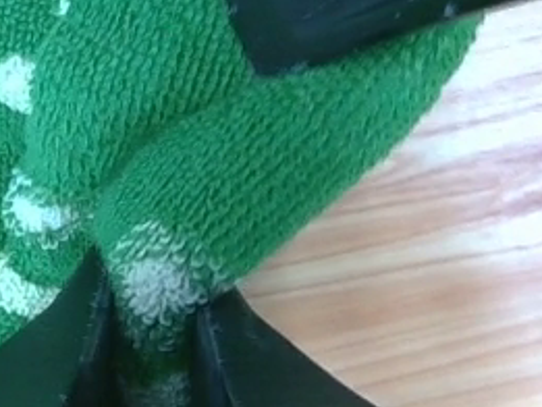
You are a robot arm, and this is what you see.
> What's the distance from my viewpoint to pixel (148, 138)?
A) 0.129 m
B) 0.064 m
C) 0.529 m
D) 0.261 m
A
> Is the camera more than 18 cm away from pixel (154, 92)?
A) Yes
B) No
B
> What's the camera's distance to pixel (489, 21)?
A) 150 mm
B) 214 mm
A
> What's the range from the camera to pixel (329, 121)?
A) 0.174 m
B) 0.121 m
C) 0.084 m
B
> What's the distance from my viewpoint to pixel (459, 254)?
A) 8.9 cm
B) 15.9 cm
B
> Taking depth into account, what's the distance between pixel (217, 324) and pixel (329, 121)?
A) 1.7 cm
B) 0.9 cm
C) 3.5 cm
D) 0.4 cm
C
